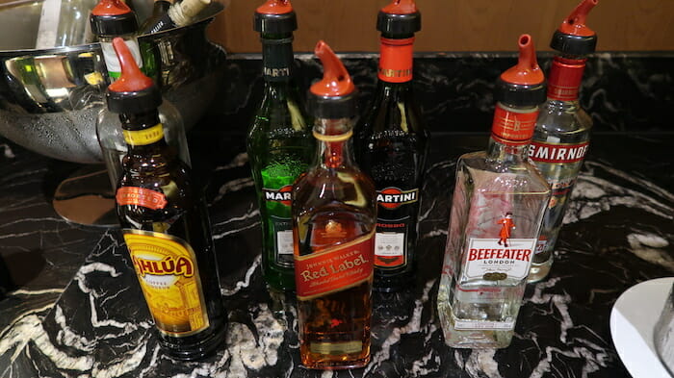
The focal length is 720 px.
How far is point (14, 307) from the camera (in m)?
0.799
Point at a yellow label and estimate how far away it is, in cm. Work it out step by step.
Location: (168, 281)
Endpoints: (144, 231), (193, 334)
Size in pixels = sqrt((193 - 144)^2 + (334 - 231)^2) = 114 px
Real size: about 10.6 cm
Depth = focal length * real size / size in pixels = 720 * 10.6 / 114 = 66.9 cm
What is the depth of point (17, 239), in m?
0.901
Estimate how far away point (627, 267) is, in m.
0.838
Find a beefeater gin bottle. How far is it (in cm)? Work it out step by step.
Location: (495, 216)
Endpoints: (469, 346), (530, 37)
Size in pixels = sqrt((530 - 469)^2 + (346 - 37)^2) = 315 px
Real size: about 29.9 cm
Depth = focal length * real size / size in pixels = 720 * 29.9 / 315 = 68.3 cm
